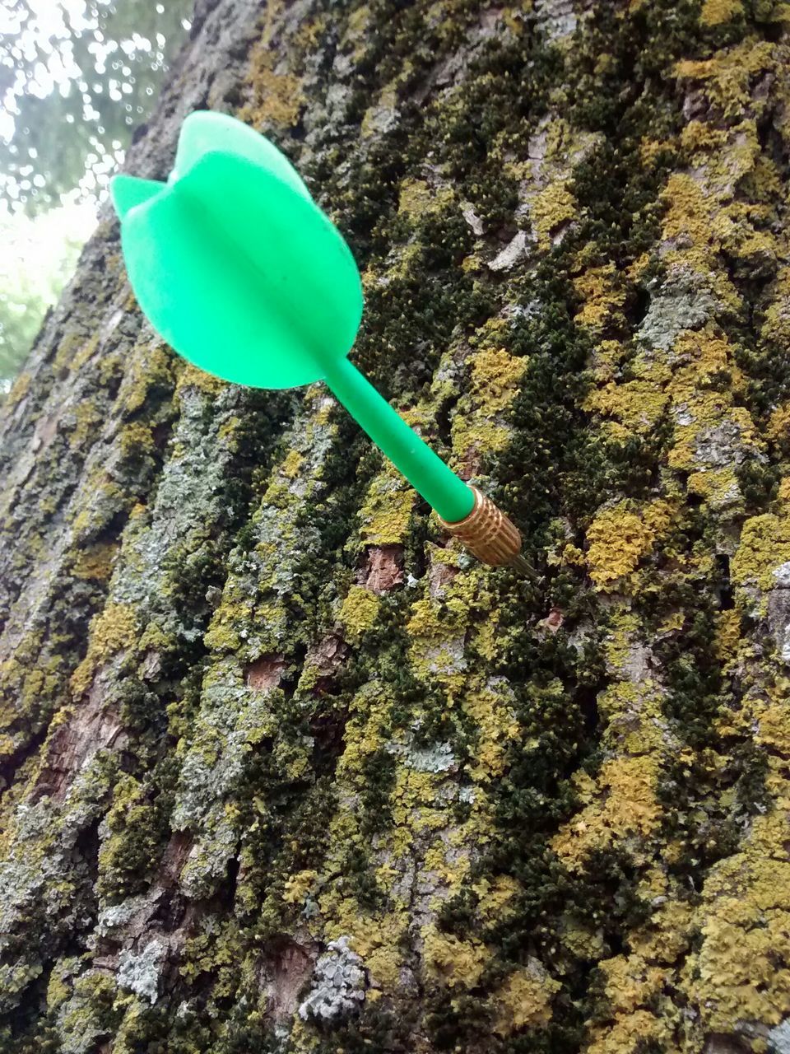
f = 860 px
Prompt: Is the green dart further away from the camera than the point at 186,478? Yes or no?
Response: no

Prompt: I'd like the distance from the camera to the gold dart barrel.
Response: 16.7 cm

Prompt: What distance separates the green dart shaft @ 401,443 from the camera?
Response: 15.3 cm

